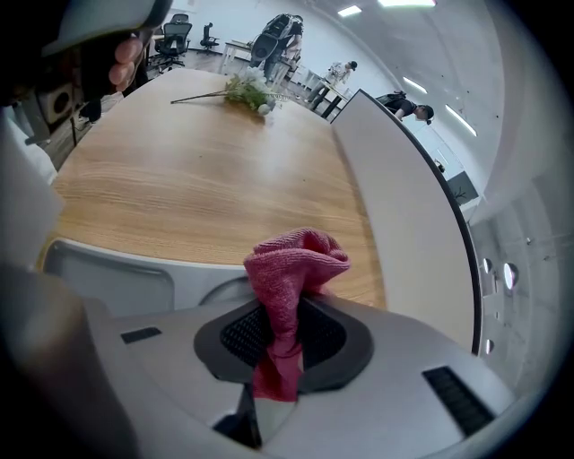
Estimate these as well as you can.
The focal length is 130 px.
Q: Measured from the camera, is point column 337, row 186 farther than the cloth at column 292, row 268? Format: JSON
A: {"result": true}
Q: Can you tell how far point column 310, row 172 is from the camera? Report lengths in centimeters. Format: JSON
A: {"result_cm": 34.0}
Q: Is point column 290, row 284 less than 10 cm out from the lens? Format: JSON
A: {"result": true}
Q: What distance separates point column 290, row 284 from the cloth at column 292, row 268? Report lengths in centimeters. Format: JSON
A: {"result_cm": 1.1}
